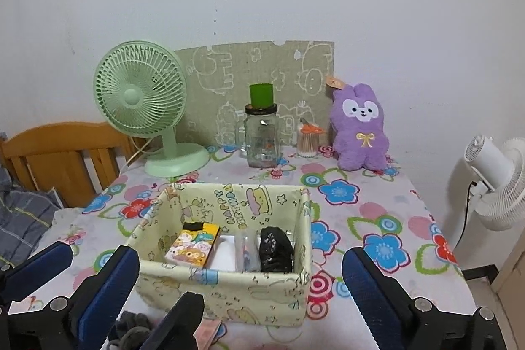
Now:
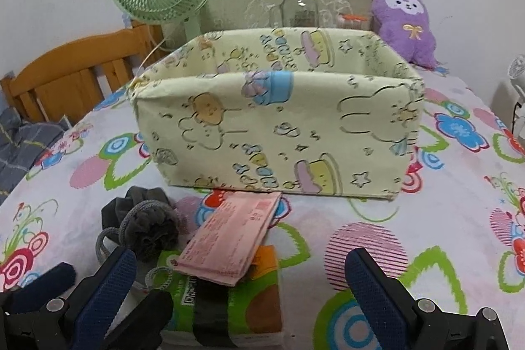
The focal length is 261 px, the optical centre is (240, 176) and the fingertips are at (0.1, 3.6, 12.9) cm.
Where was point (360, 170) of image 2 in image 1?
[269, 315]
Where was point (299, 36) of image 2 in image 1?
[244, 192]
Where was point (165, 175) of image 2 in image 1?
[146, 302]
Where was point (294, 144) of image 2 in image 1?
[224, 301]
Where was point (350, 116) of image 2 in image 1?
[257, 293]
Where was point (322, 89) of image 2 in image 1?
[236, 282]
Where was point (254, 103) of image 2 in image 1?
[197, 283]
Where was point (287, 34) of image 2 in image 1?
[235, 190]
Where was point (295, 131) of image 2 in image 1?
[223, 296]
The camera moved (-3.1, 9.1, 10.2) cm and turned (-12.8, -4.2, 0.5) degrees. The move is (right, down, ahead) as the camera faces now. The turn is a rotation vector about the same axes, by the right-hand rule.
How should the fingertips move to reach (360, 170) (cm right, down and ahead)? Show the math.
Same point in image 1: (269, 315)
Lens distortion: too large to triangulate
Depth by eye ≈ 16.3 cm
Right of the camera ≈ 8.2 cm
Down from the camera ≈ -0.4 cm
From the fingertips = (right, down, depth) − fingertips = (8.2, -0.4, 16.3) − (0.1, 3.6, 12.9) = (8.1, -4.0, 3.4) cm
If I closed now, would that point be between the fingertips? no
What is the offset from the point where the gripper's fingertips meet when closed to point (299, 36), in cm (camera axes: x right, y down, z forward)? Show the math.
Same point in image 1: (244, 192)
Lens distortion: too large to triangulate
Depth by eye ≈ 24.1 cm
Right of the camera ≈ 6.2 cm
Down from the camera ≈ -14.9 cm
From the fingertips = (right, down, depth) − fingertips = (6.2, -14.9, 24.1) − (0.1, 3.6, 12.9) = (6.1, -18.5, 11.2) cm
If I closed now, would that point be between the fingertips? no
